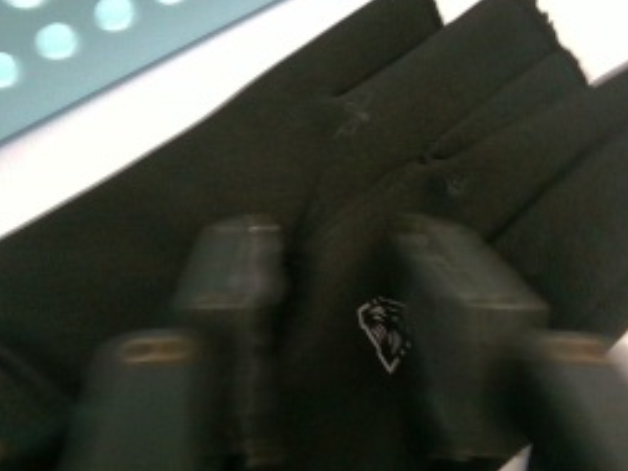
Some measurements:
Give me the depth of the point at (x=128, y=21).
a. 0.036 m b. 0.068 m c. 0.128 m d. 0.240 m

c.

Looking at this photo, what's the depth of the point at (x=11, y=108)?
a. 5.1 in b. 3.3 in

a.

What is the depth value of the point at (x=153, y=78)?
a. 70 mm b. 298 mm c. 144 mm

c.

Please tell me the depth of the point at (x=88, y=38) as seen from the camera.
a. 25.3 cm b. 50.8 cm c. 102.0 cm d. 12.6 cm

d.

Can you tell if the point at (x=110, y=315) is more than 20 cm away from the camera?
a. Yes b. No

b.

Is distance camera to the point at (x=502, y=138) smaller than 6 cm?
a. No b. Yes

a.

